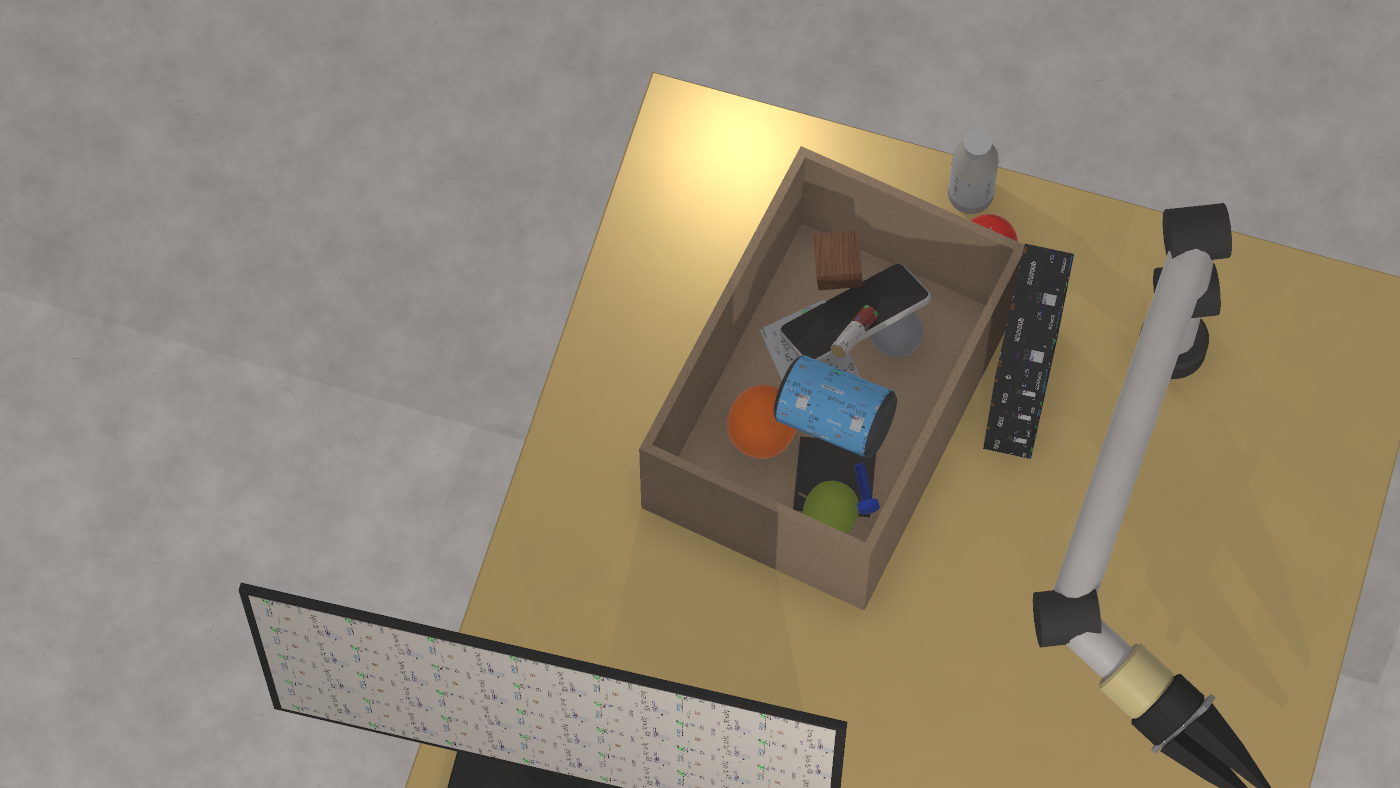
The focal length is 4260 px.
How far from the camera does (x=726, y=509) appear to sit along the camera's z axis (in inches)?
172.09

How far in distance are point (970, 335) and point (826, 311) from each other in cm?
17.9

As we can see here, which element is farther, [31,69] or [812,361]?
[31,69]

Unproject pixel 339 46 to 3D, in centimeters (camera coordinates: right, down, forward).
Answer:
(-47.2, -45.5, 557.6)

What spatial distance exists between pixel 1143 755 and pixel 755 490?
1.618 feet

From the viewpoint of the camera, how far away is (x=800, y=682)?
14.493 ft

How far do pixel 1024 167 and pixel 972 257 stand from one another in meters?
1.046

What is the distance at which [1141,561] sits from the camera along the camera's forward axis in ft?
14.658

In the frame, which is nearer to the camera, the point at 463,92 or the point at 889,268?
the point at 889,268

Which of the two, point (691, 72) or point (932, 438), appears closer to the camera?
point (932, 438)

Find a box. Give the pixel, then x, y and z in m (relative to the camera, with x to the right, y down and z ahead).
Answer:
(1027, 350), at (0.333, -0.044, 4.336)

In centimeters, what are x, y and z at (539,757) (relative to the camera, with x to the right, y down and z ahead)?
(-16.0, 36.2, 424.5)

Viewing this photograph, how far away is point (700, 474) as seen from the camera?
14.182ft

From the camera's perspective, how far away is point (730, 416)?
14.656 ft

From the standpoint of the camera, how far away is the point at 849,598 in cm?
443.5

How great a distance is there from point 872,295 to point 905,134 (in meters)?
1.077

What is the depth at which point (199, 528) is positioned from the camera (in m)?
5.321

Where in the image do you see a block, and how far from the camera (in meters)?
(838, 260), 4.453 meters

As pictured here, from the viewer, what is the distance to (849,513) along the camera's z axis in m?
4.426
